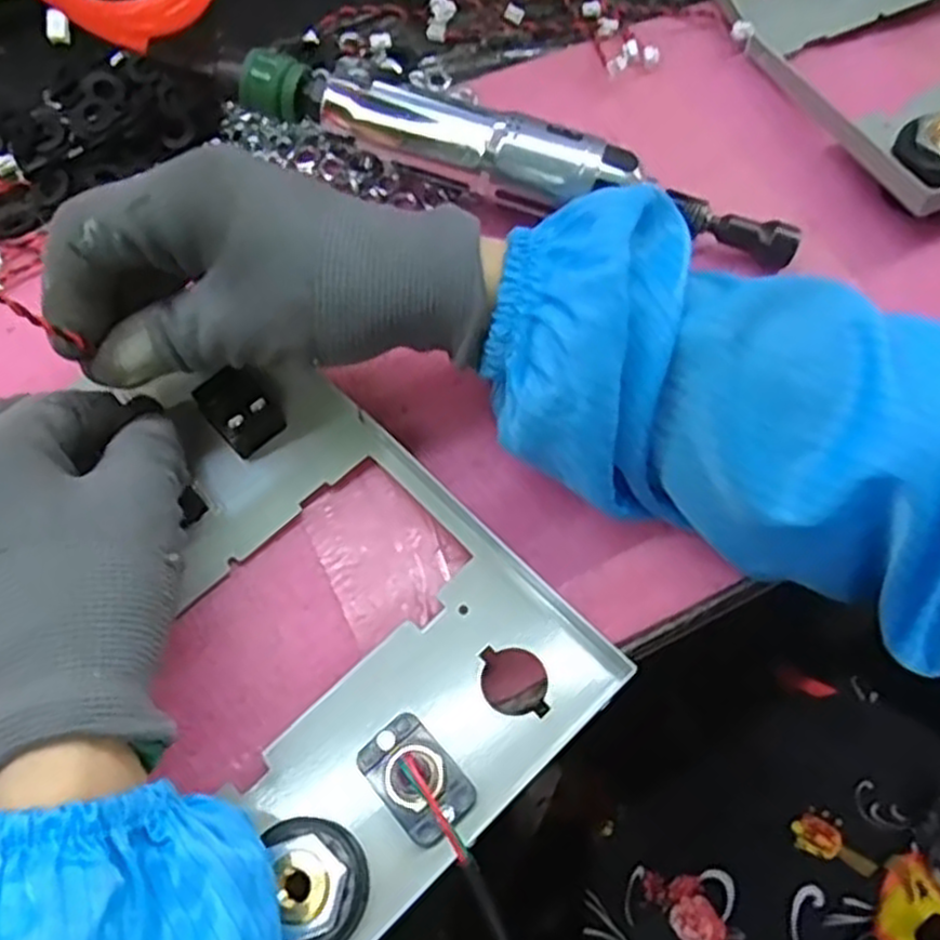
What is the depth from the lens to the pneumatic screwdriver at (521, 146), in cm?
36.1
